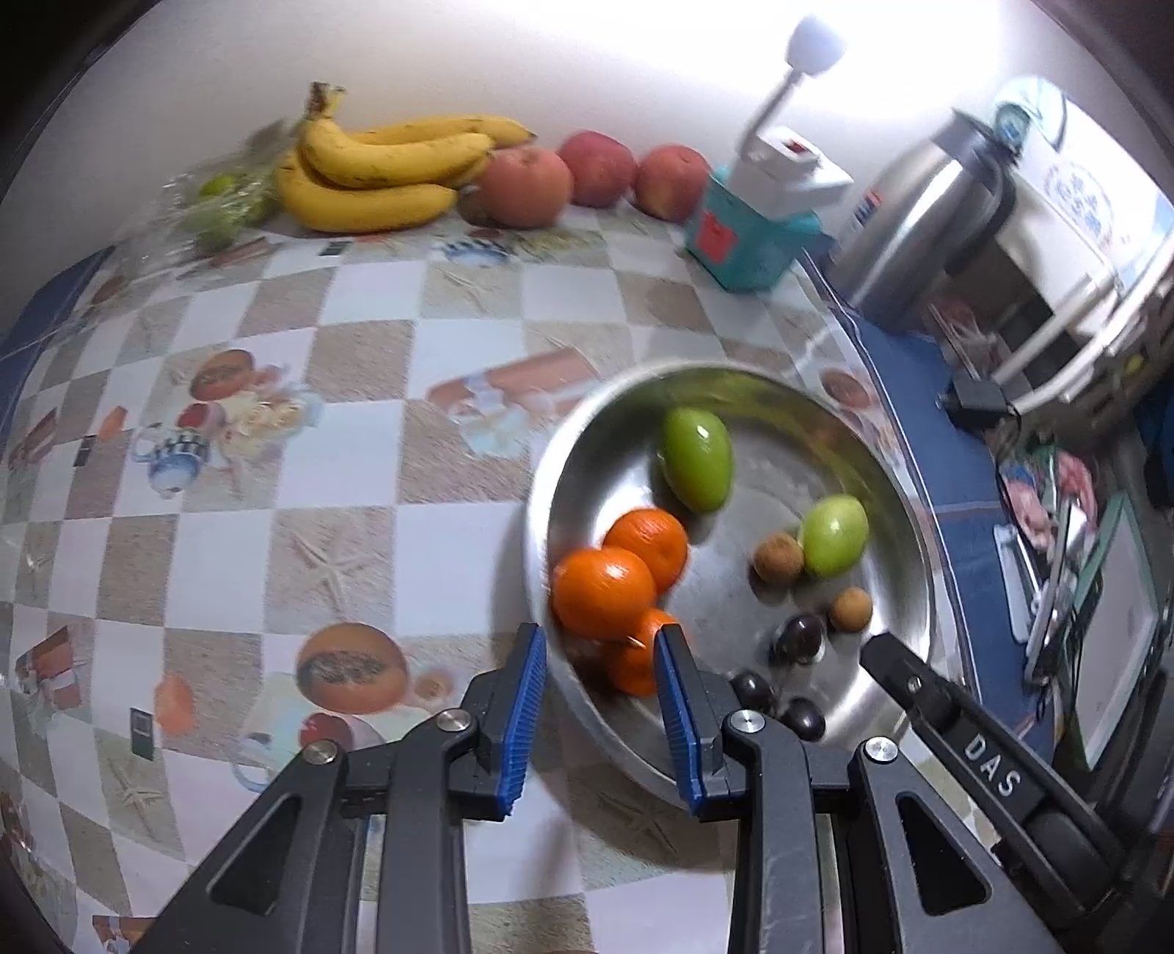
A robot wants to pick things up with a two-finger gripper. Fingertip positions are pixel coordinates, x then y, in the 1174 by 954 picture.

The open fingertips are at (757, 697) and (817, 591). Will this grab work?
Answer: No

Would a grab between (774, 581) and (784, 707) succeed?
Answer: No

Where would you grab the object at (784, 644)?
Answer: [[743, 655], [831, 637]]

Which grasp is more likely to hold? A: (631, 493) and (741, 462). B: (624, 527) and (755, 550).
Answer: A

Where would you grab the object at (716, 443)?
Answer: [[624, 476], [737, 455]]

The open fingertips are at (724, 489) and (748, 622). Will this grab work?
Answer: No

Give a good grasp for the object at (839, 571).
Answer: [[806, 488], [806, 605]]

